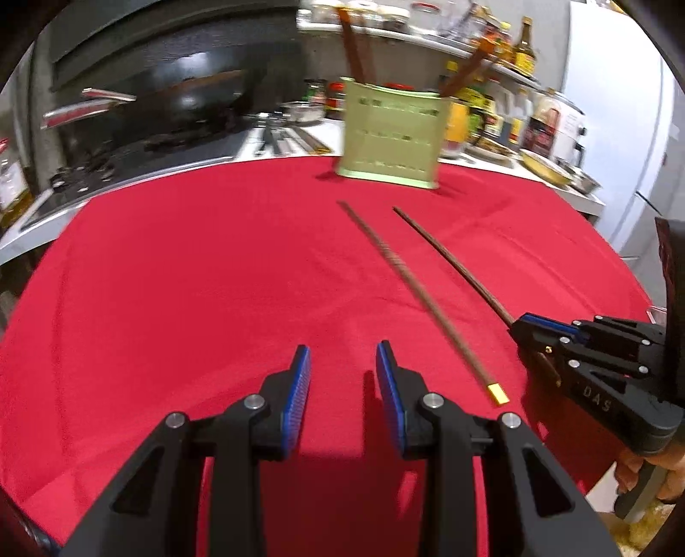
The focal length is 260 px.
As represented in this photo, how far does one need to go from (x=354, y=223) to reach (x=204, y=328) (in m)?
0.168

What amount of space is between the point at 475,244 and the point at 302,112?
0.545m

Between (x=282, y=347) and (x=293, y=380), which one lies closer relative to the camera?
(x=293, y=380)

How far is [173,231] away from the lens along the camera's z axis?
0.233 m

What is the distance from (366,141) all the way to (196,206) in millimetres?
221

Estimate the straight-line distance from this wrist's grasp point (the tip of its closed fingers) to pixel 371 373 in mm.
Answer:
30

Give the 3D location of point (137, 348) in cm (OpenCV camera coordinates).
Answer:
(-14.5, 4.2, 14.2)

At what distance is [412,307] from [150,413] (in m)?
0.192

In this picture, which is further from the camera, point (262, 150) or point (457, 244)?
point (262, 150)

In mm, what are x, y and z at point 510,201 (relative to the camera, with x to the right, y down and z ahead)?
(272, -140, 345)

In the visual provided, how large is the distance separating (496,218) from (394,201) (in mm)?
143

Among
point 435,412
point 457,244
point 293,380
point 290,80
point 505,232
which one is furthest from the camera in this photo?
point 290,80

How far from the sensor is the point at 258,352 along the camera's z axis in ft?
0.502

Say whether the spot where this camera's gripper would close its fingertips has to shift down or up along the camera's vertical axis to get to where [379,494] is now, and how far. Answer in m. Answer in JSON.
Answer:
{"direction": "down", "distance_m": 0.068}

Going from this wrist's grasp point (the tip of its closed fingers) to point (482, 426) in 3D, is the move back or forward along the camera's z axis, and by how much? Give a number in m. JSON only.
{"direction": "back", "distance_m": 0.062}

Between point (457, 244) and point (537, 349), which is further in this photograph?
point (457, 244)

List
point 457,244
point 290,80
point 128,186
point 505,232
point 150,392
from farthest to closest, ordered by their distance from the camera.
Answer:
point 290,80
point 128,186
point 505,232
point 457,244
point 150,392

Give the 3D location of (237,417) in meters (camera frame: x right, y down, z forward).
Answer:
(-0.031, 0.039, 0.068)

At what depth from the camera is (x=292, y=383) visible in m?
0.091

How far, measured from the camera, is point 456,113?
384 mm

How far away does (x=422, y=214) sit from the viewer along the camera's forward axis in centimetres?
27.9

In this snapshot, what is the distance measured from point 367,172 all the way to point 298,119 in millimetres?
379

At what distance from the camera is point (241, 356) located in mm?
150

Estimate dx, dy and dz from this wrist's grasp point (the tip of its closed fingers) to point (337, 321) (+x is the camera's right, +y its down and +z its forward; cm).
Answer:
(-0.3, -1.3, 4.4)

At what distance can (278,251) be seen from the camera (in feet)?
0.717

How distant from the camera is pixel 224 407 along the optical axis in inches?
4.99

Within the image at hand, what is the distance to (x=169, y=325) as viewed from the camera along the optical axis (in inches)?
6.25
